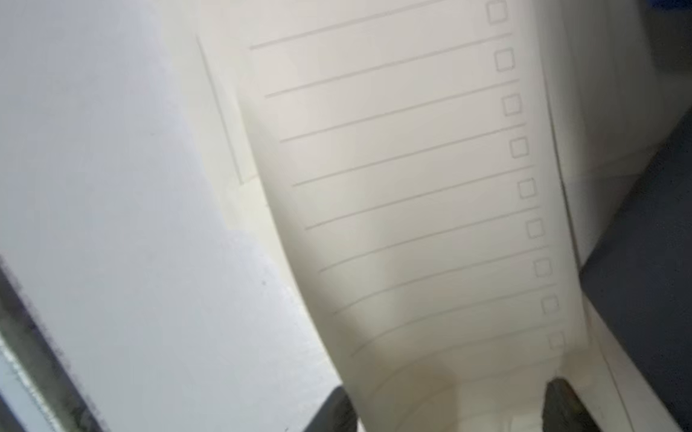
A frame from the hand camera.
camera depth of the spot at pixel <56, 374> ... 14 centimetres
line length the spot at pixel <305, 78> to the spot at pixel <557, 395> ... 9 centimetres
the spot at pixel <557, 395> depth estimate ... 8 centimetres
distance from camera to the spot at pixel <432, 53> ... 9 centimetres
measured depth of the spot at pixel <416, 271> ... 10 centimetres
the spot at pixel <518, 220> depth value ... 10 centimetres
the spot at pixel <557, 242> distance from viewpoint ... 10 centimetres
